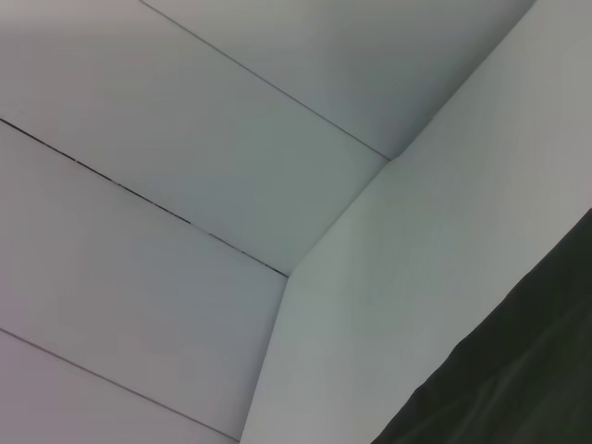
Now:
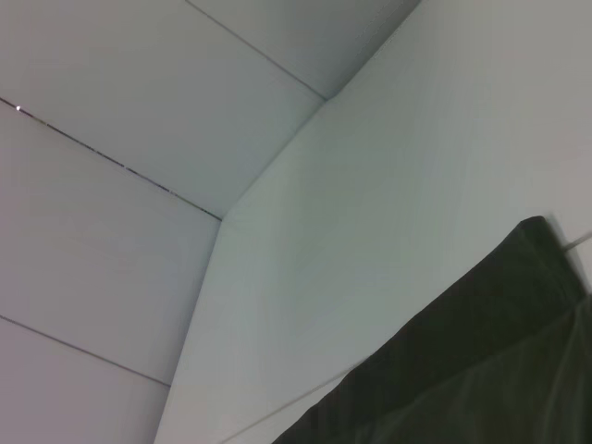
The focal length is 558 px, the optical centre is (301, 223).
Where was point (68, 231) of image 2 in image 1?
[147, 288]
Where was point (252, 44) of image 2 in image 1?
[318, 111]
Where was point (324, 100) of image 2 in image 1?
[387, 160]
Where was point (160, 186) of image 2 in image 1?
[230, 245]
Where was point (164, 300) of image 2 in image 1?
[233, 355]
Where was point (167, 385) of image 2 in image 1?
[236, 440]
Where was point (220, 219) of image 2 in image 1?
[287, 276]
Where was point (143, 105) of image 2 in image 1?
[217, 170]
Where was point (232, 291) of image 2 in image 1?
[299, 347]
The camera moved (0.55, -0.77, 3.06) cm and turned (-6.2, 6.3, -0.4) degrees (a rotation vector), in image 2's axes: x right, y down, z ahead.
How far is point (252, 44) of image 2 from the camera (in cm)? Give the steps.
Match in image 1: (318, 111)
Lens distortion: small
With the camera's turn undone = (318, 111) rotated by (6.2, -6.3, 0.4) degrees = (257, 46)
Parallax in x = 257 - 252 = 5 px, too small to triangulate
Depth ≈ 93.5 cm
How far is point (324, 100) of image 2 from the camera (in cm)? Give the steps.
Match in image 1: (387, 160)
Lens distortion: small
With the camera's turn undone = (387, 160) rotated by (6.2, -6.3, 0.4) degrees = (327, 99)
Parallax in x = 327 - 324 = 3 px, too small to triangulate
Depth ≈ 100.2 cm
